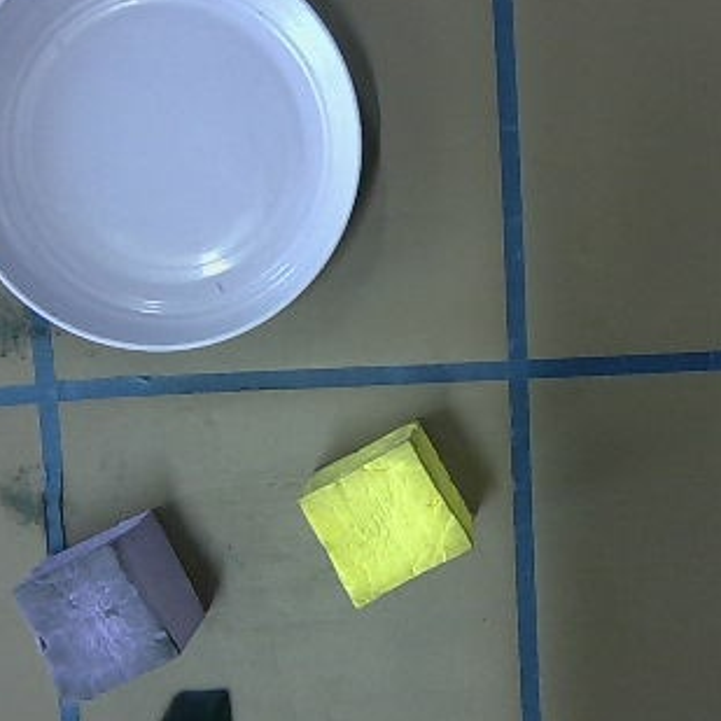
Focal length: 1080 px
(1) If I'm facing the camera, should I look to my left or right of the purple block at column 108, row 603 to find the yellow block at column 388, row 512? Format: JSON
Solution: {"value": "left"}
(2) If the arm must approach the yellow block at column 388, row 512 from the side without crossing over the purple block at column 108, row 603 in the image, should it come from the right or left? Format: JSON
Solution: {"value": "right"}
